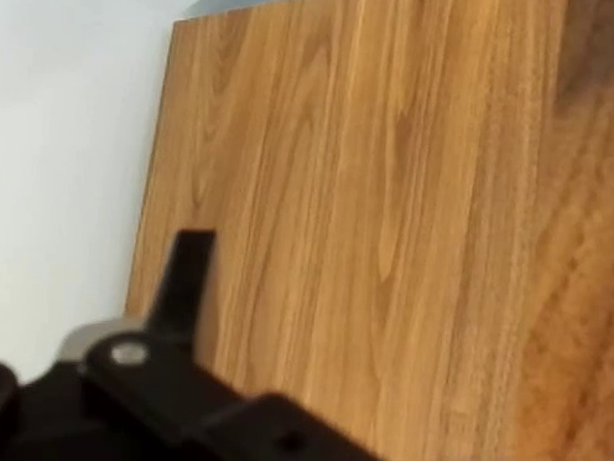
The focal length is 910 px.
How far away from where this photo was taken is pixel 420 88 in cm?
55.4

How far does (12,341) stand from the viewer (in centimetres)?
77.5

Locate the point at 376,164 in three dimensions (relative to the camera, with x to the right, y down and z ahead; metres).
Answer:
(0.044, -0.043, 0.577)

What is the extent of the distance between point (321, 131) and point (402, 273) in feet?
0.432

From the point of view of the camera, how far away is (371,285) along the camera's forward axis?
56.8 centimetres

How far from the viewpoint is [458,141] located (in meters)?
0.524

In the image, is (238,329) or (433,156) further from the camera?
(238,329)

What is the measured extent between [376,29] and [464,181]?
0.136 meters

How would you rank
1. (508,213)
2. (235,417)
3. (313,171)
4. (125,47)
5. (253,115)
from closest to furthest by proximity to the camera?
(235,417) → (508,213) → (313,171) → (253,115) → (125,47)

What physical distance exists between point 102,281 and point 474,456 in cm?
42.9

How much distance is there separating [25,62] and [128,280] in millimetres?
215

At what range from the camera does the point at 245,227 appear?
2.245 feet

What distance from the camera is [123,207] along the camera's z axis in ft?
2.687

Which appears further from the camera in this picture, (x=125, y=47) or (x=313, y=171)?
(x=125, y=47)

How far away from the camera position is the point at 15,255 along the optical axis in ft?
2.521

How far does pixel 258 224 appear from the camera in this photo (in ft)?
2.208

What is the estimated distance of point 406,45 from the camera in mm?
569

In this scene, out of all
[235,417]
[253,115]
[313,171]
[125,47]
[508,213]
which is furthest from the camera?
[125,47]

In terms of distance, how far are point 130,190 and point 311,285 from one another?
27.4cm

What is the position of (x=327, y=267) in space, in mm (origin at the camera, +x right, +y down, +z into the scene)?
(13, 23, 605)

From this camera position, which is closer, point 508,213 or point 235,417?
point 235,417

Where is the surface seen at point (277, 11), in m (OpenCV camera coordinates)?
(-0.023, -0.169, 0.687)

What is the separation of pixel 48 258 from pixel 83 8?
220 millimetres
